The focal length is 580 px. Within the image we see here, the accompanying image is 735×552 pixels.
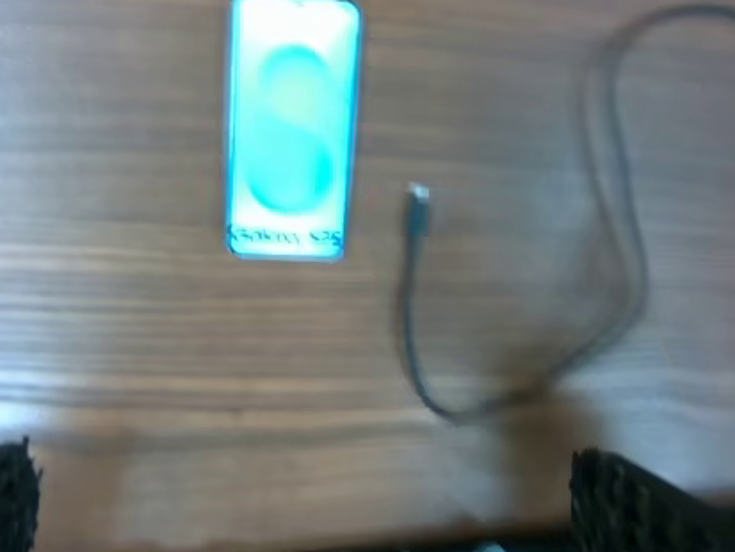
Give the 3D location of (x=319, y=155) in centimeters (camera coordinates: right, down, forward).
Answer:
(-2.9, -7.0, 33.7)

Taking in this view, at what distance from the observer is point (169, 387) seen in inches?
13.65

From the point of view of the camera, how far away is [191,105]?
31.4 cm

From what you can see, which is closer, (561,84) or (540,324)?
(561,84)

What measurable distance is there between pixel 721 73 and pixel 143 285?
15.42 inches

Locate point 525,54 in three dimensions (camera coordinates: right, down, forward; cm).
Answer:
(9.5, -13.4, 35.6)

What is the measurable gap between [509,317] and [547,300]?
29mm

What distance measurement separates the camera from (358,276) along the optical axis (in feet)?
1.19

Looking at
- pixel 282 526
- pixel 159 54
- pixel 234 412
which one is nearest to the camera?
pixel 159 54

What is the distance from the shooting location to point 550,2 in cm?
35.3

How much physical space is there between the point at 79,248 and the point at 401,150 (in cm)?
19.6

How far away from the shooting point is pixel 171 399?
0.35 m

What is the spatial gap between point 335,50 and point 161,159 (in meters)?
0.12

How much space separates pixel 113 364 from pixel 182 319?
0.05 meters

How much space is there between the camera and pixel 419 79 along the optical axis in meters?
0.34

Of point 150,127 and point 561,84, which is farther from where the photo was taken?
point 561,84

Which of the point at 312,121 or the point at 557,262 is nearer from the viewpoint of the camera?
the point at 312,121

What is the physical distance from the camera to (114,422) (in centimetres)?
34.3

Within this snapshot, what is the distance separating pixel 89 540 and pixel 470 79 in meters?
0.38

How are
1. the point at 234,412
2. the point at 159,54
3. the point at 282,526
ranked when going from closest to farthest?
the point at 159,54, the point at 234,412, the point at 282,526

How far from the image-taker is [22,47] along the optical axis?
0.935ft

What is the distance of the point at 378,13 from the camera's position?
32.8cm

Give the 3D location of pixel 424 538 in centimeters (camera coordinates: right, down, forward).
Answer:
(4.0, 18.9, 42.0)
